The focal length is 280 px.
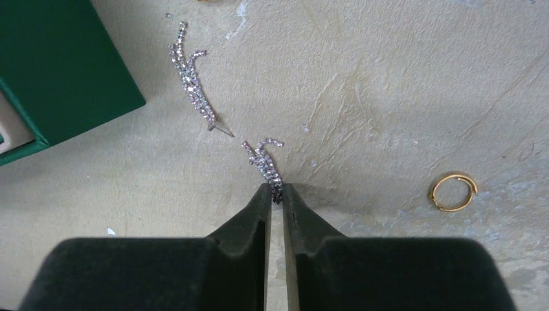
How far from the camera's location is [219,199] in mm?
161

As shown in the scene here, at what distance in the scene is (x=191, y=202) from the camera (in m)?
0.164

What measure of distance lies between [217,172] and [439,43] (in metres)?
0.120

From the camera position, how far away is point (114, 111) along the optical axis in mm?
120

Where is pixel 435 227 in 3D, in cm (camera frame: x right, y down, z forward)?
(8.5, 3.7, 15.2)

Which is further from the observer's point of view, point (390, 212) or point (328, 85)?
point (390, 212)

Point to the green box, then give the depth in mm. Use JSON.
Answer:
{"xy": [58, 71], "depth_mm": 99}

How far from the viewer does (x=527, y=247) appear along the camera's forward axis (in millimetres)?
151

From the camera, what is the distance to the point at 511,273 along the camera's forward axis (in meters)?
0.159

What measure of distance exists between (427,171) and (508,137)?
0.123 feet

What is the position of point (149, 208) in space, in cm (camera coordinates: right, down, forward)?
(-7.9, 2.9, 16.9)

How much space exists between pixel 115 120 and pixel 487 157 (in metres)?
0.188

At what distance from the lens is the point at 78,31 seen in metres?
0.113

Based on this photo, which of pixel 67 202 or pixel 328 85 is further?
pixel 67 202

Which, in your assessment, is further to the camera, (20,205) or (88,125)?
(20,205)

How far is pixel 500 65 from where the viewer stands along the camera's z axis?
0.117 metres

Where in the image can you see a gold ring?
[452,191]

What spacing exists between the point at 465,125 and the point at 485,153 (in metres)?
0.018

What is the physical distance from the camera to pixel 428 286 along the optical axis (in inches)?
1.19
